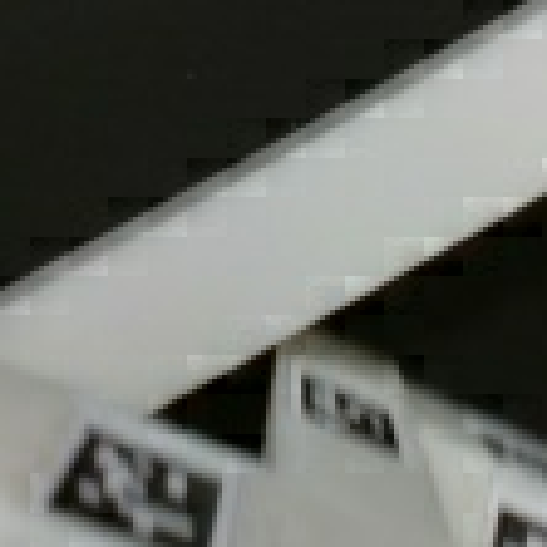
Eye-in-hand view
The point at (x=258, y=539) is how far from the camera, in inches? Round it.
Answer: 4 in
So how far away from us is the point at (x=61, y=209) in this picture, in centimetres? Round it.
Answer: 19 cm
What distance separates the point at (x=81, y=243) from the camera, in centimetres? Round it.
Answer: 19 cm
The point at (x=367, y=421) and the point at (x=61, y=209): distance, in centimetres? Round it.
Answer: 8 cm
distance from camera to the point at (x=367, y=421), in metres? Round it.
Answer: 0.16 m
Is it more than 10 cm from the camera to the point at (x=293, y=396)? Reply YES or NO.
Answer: YES
